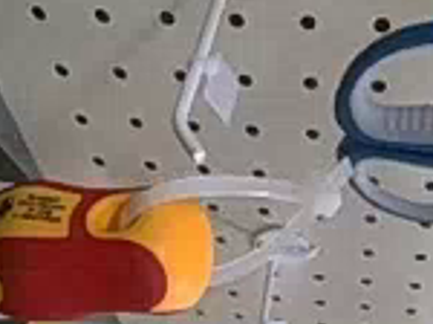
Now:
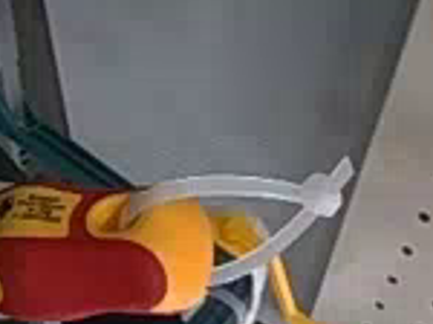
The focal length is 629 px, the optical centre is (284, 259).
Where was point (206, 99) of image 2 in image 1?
out of view
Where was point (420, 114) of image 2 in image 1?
[43, 120]
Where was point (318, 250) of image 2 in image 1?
hidden
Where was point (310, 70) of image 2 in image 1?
out of view
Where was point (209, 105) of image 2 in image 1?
out of view
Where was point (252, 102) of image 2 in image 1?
out of view
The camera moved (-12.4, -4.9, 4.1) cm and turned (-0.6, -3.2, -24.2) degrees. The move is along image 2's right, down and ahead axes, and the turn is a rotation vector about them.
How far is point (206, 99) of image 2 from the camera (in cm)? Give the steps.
In image 1: out of view, so can't triangulate
Depth by eye ~ 40.2 cm
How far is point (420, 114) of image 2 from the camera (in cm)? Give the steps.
In image 1: (43, 120)
Lens distortion: small
Corrected for the turn = (43, 120) rotated by (0.6, 3.2, 24.2) degrees = (159, 37)
Disparity in x = 159 - 420 = -261 px
Pixels from centre = 159 - 284 = -125 px
Depth = (focal length * move right - pixels from centre * move ahead) / disparity = (629 * (-12.4) - (-125) * 4.1) / (-261) = (-7799.6 - (-512.5)) / (-261) = -7287.1 / (-261) = 27.9 cm
